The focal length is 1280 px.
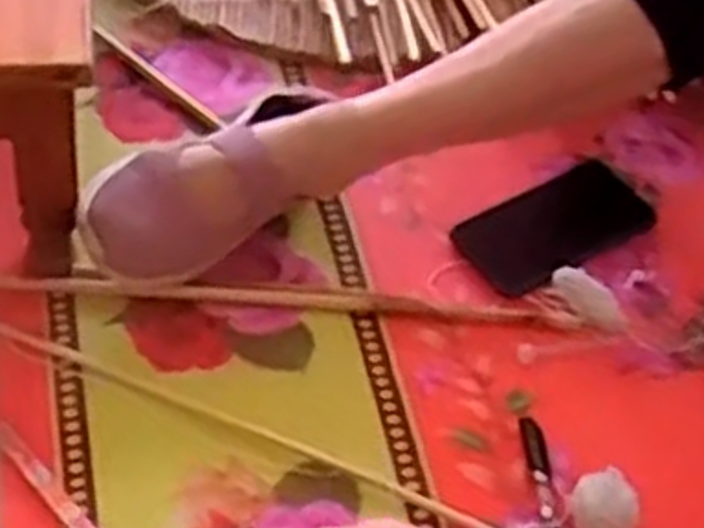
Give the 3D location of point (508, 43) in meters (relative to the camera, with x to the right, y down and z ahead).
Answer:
(0.112, -0.158, 0.919)

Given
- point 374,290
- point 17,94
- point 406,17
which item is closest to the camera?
point 17,94

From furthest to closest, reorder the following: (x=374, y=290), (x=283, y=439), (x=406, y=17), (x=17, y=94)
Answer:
(x=406, y=17) > (x=374, y=290) > (x=283, y=439) > (x=17, y=94)

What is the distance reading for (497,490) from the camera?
2.903ft

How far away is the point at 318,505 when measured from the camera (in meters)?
0.856

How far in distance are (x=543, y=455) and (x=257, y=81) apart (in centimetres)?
40.7

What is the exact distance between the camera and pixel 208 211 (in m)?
0.890

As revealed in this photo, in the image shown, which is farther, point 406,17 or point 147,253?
point 406,17

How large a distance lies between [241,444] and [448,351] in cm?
17.4

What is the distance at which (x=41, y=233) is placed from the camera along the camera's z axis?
2.946ft

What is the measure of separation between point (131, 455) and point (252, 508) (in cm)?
9.2

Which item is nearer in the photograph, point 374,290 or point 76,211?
point 76,211

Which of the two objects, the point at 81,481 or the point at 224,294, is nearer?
the point at 81,481

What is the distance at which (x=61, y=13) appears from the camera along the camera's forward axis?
796mm

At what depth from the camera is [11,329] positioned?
0.904 m

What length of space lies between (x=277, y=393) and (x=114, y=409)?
0.372 feet

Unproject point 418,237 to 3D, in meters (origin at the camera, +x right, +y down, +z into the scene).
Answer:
(0.051, -0.021, 0.997)

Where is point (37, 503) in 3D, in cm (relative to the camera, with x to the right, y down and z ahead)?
(-20.3, 15.4, 82.9)

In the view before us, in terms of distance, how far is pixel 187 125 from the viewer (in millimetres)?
1050

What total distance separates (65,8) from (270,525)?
359 mm

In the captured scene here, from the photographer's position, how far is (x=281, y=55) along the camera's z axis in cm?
110.0

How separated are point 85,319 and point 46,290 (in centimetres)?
3.7

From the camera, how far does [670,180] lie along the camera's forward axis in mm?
1076
